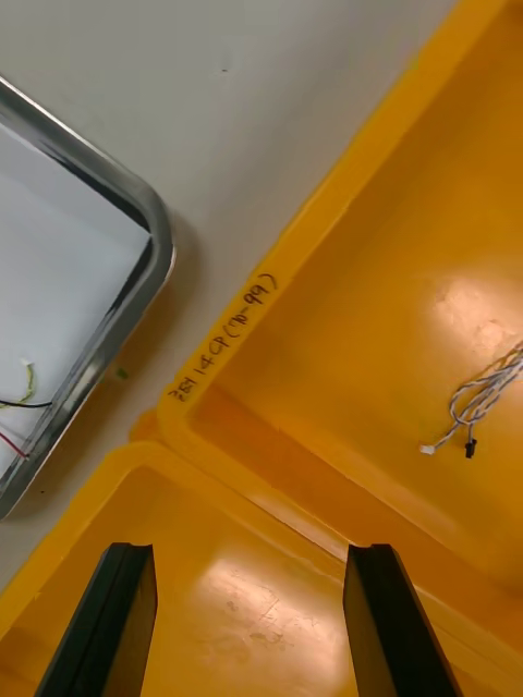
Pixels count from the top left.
**Question:** How much is the distance from the tray at pixel (141,234) to point (300,248)? Report lengths in centimetres. Format: JSON
**Answer:** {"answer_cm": 10.6}

**Question:** For this image, determine the depth of the tray at pixel (141,234). Report lengths in centimetres. Format: JSON
**Answer:** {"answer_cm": 25.2}

**Question:** between point (300,248) and point (43,521) which is further from camera
Format: JSON
**Answer:** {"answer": "point (43,521)"}

**Question:** From point (178,214), how far is point (85,435)? Report lengths in centimetres. Format: JSON
**Answer:** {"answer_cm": 16.2}

**Question:** Distance of point (168,430) from the lens? Report lengths in centimetres. Format: JSON
**Answer:** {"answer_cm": 22.0}

**Question:** Is point (85,435) further away from the camera than point (178,214)? Format: JSON
**Answer:** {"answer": true}

**Question:** distance from camera to point (332,623)? Report lengths in centimetres. Format: JSON
**Answer:** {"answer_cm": 33.3}

